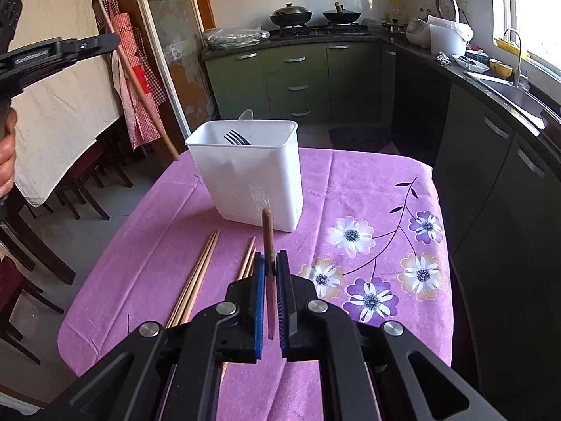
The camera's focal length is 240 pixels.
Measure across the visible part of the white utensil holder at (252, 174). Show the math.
Physical span ≈ 16.2 cm
Edges: (240, 118), (249, 224)
Span in pixels = √((249 - 240)² + (224 - 118)²) = 106 px
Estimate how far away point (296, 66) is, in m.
1.522
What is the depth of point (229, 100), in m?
1.754
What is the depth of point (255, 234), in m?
0.379
